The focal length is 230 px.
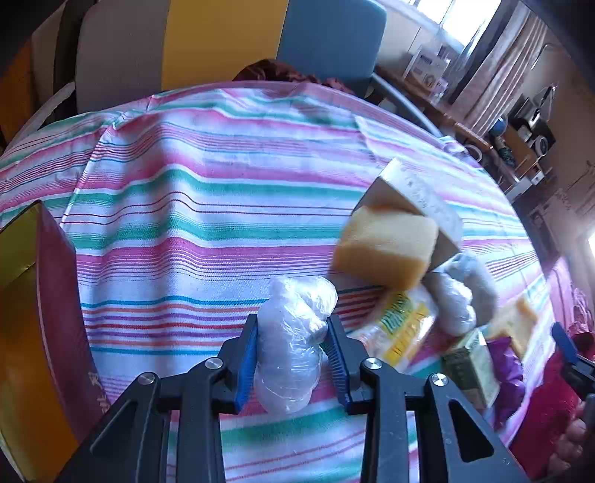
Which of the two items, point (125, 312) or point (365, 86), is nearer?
point (125, 312)

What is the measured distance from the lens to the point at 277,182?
0.646 feet

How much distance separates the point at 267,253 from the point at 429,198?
0.492 feet

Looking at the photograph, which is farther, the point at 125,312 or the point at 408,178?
the point at 408,178

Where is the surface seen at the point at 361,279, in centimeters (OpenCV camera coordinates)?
(5.3, 1.6, 17.1)

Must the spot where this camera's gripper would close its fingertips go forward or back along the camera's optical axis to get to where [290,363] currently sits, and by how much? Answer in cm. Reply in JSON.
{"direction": "back", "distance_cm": 3.1}

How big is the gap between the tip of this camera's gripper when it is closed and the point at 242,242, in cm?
6.5

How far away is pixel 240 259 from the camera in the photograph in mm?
153

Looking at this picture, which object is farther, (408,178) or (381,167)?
(381,167)

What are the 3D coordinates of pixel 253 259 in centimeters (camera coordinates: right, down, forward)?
(-2.7, 0.0, 15.5)

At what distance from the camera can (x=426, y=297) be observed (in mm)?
155

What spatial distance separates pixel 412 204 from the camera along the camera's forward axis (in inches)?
6.36

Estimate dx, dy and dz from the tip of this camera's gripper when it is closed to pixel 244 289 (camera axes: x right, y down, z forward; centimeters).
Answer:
(-3.0, -1.5, 1.3)

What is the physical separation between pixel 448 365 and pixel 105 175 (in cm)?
36.0

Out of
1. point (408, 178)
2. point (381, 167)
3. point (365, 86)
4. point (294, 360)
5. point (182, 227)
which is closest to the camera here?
point (294, 360)

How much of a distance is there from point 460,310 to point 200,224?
0.710ft

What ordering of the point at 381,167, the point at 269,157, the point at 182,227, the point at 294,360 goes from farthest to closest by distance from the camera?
the point at 381,167 > the point at 269,157 > the point at 182,227 > the point at 294,360

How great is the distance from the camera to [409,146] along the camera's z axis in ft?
1.06

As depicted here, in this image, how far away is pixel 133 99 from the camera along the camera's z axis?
487mm

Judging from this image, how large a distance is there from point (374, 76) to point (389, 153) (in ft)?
2.21

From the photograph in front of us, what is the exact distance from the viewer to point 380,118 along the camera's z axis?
333mm

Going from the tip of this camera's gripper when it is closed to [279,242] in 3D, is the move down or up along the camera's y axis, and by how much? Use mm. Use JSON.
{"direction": "up", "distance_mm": 47}

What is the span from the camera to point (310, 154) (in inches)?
9.02

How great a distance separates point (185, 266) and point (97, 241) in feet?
0.29

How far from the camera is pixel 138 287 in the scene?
0.394ft

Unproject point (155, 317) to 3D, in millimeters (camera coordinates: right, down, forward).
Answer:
(-80, 34, 113)
